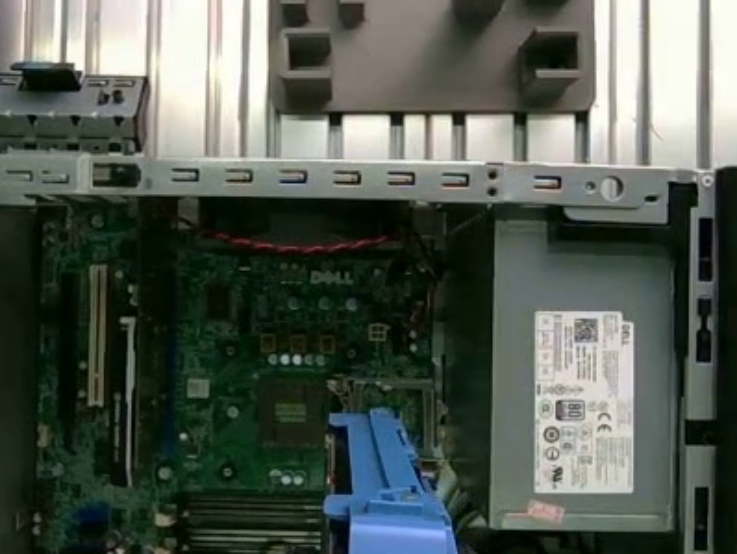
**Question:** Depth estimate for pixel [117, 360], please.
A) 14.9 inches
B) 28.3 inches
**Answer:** A

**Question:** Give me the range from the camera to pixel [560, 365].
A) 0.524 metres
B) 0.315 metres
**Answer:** B

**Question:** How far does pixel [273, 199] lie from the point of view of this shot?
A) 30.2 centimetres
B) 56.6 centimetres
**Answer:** A

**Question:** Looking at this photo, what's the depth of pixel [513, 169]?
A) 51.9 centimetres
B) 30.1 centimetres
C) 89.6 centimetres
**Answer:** B

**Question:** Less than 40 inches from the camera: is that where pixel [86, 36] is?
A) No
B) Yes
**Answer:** B

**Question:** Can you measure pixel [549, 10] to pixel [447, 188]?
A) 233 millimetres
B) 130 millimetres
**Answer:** A

